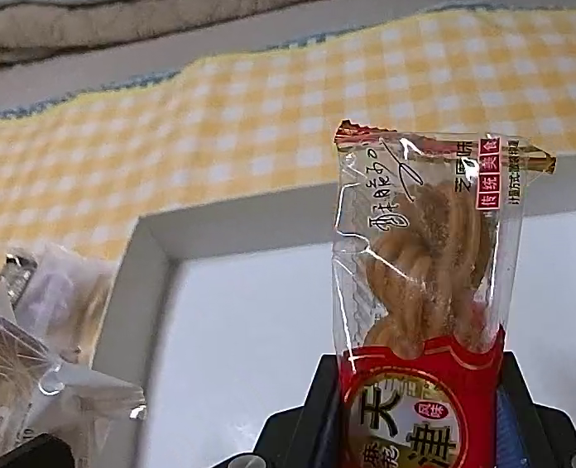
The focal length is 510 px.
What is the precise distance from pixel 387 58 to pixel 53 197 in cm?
35.8

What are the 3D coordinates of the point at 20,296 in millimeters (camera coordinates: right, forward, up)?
(-218, 368, -47)

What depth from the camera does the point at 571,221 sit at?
290 millimetres

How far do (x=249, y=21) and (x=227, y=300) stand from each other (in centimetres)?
46.3

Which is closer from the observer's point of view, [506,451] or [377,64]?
[506,451]

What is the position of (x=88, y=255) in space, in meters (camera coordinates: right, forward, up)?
(-0.173, 0.417, -0.017)

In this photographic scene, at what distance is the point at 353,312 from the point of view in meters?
0.11

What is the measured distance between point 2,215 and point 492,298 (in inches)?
20.95

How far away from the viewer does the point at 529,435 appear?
0.260ft

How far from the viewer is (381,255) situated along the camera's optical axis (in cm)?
11.0

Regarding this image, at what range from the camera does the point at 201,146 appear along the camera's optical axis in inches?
17.54

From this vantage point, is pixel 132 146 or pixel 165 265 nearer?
pixel 165 265

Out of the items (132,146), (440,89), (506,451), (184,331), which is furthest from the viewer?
(132,146)

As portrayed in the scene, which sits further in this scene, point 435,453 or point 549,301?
point 549,301

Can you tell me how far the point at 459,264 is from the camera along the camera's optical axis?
4.11 inches

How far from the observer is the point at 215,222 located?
1.126 ft

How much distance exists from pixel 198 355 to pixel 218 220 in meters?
0.09

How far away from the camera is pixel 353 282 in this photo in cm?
11.3

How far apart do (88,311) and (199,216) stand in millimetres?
120

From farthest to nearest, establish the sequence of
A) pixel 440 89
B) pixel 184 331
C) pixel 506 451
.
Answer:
pixel 440 89, pixel 184 331, pixel 506 451

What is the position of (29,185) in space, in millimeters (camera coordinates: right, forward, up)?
(-289, 510, 52)

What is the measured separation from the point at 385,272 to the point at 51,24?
0.81 metres

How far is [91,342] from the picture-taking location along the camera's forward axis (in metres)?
0.35
